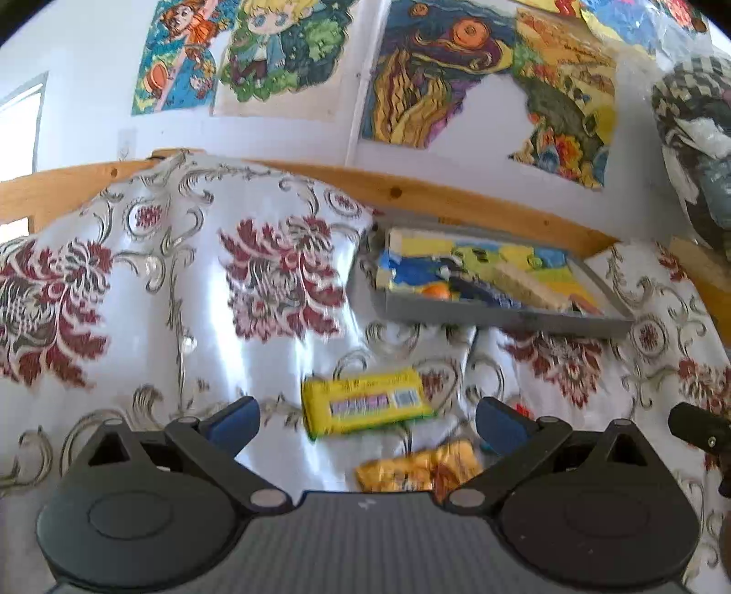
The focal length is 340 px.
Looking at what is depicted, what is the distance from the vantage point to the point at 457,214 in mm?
557

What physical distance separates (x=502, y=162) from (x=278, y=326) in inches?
20.96

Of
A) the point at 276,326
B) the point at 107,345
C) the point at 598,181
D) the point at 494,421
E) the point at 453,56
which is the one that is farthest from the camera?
the point at 598,181

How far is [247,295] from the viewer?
0.316 meters

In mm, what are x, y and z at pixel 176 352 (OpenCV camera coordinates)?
(-161, 29, 251)

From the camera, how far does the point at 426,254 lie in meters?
0.529

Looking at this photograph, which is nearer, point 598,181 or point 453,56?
point 453,56

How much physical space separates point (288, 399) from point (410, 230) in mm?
393

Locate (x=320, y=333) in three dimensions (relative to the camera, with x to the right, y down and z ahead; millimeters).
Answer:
(-48, 16, 343)

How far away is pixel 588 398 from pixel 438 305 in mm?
205

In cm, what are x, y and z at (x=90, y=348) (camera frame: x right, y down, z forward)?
(-22.0, 2.4, 19.9)

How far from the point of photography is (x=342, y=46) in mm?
491

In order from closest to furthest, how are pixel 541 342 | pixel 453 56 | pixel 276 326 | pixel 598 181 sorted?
pixel 276 326, pixel 541 342, pixel 453 56, pixel 598 181

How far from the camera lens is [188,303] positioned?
25.4cm

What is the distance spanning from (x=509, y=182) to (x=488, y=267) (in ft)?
0.715

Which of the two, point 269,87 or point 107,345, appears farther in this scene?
point 269,87

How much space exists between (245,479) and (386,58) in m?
0.682

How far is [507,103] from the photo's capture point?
20.48 inches

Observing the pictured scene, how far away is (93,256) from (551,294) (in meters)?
0.535

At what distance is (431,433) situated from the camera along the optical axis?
270 mm

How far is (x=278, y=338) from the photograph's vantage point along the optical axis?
30.7cm

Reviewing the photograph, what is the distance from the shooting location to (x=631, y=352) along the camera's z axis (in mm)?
357

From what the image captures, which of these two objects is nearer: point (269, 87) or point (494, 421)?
point (494, 421)
